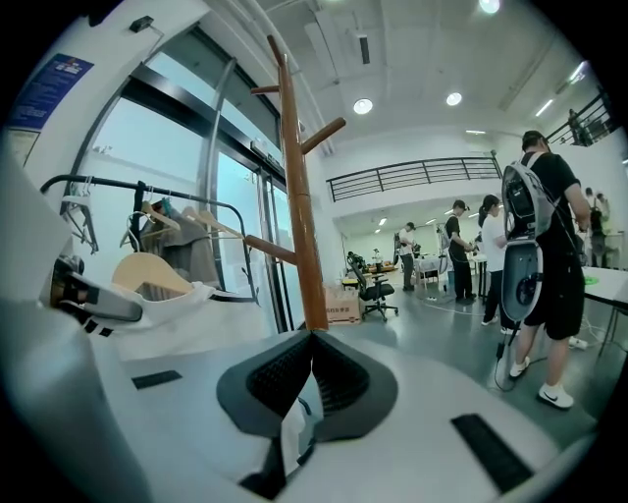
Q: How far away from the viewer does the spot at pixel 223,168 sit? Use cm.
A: 119 cm
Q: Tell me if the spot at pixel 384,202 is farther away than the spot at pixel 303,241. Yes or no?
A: yes
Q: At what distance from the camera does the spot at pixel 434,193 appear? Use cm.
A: 356 cm
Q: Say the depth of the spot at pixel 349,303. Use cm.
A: 234 cm
